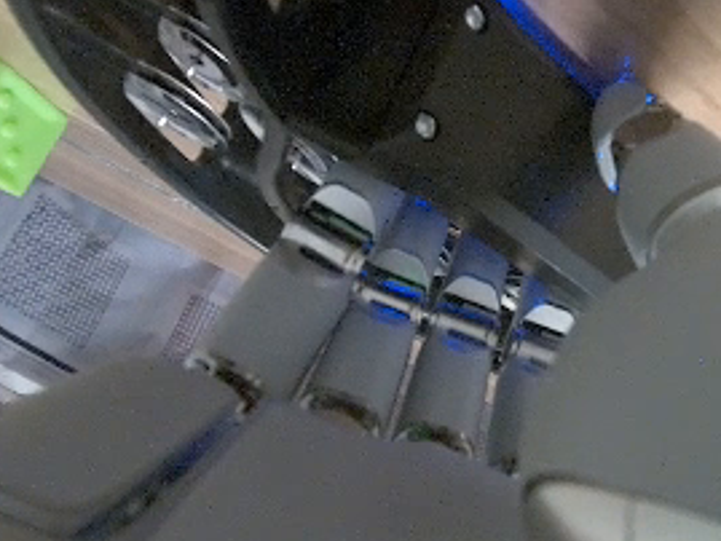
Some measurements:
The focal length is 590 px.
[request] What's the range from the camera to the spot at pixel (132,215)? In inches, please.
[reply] roughly 26.9 inches
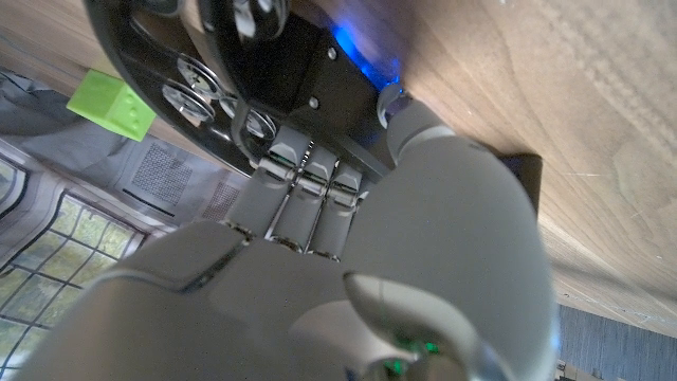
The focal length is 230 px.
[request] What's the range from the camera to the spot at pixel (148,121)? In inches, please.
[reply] roughly 13.1 inches
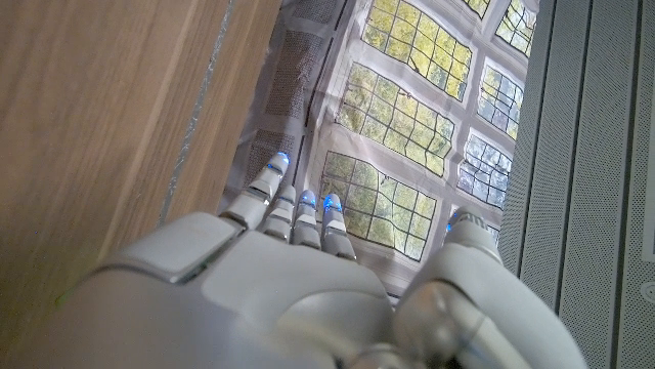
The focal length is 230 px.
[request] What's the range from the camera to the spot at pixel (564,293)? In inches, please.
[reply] roughly 44.3 inches
